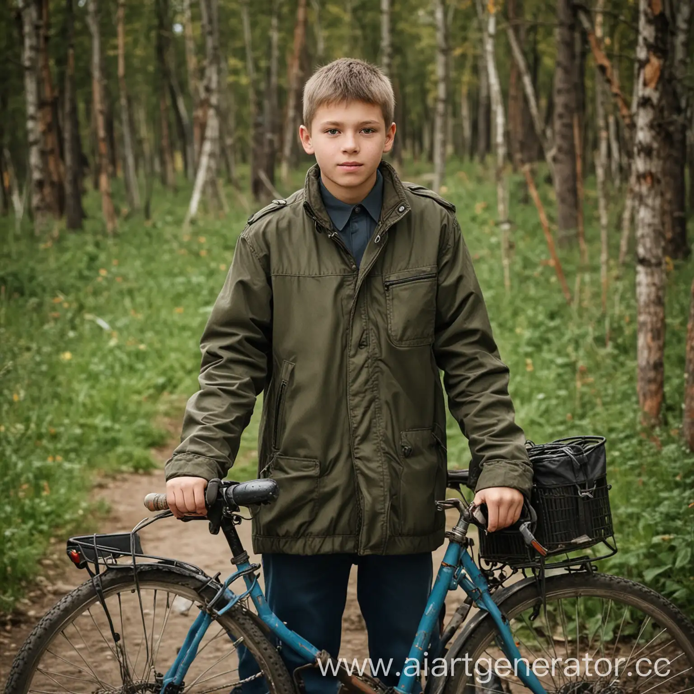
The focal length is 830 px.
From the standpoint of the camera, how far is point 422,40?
34281 mm

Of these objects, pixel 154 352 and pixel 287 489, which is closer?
pixel 287 489

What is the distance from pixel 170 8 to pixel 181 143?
55.4 ft

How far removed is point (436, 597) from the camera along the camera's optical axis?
250 cm

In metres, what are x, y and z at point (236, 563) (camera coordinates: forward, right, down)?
(2.45, -0.33, 0.64)

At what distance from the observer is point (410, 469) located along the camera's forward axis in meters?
2.46

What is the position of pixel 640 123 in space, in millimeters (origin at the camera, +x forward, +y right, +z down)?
(6035, 2135, -1628)

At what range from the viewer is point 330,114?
8.05 feet

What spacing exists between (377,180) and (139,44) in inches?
1135

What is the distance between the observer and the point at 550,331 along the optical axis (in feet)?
29.5

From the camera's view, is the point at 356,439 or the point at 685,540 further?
the point at 685,540

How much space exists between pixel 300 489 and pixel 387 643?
0.61 metres

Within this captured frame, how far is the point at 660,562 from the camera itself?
159 inches

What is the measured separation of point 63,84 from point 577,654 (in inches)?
965

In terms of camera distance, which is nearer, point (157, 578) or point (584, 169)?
point (157, 578)

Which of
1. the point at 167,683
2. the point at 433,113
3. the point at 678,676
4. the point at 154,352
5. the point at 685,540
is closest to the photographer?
the point at 167,683

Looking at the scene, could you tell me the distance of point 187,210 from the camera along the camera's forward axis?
22.7 m

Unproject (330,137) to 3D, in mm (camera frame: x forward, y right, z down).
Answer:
(2473, -49, -624)

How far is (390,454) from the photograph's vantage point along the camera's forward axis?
244 centimetres

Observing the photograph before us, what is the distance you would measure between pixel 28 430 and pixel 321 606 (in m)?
4.69

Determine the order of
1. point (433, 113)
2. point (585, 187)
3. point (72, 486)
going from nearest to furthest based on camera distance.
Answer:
point (72, 486), point (585, 187), point (433, 113)

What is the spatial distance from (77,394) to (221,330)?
5.78 metres

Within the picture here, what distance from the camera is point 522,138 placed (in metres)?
20.2
